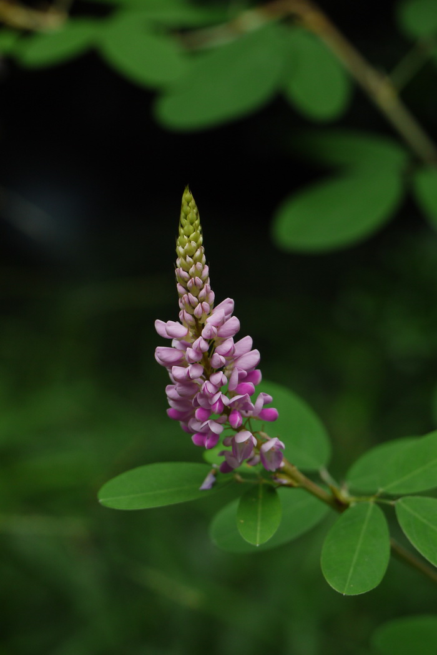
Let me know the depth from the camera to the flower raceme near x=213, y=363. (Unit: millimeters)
~210mm
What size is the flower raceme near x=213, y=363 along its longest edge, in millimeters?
~63mm
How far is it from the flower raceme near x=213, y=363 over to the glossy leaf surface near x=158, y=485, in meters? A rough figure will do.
~0.04m
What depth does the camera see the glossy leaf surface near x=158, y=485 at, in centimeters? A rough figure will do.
~23cm
